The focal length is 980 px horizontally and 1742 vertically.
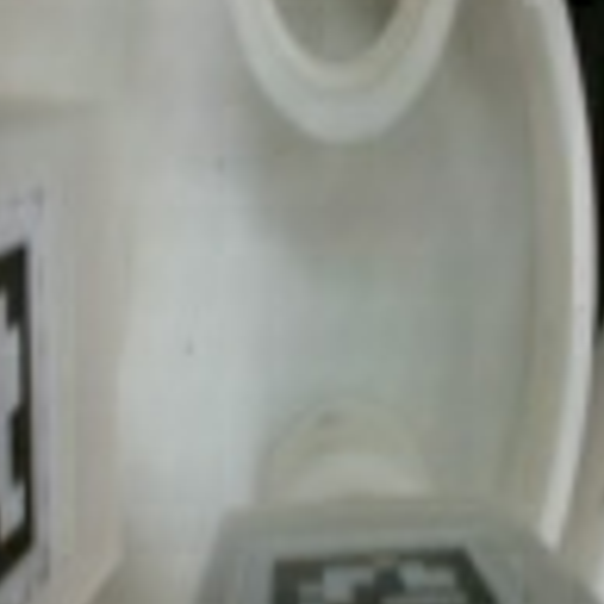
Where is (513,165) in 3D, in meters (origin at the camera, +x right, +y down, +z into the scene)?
(0.032, -0.012, 0.150)

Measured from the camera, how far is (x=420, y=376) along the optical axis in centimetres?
15.8

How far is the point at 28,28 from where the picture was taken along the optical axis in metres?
0.152

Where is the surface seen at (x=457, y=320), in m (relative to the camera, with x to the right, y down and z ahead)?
(0.025, 0.002, 0.157)

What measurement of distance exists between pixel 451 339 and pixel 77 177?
60 millimetres

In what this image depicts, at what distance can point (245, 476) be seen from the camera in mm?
159

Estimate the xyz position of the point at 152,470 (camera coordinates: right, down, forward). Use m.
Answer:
(-0.024, 0.015, 0.159)

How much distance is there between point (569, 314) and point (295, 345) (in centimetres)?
4.3

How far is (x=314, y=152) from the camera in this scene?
155 millimetres

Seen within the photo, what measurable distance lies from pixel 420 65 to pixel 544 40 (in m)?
0.018

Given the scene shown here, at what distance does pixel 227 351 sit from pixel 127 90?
0.028 meters

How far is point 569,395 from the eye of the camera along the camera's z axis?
0.145 meters

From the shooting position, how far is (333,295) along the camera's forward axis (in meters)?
0.157

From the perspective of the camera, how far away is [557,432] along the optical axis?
5.78 inches

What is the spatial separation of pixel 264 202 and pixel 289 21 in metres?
0.016

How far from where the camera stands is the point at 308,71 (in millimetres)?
146

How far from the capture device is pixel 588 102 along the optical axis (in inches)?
6.32

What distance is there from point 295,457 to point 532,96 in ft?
0.158
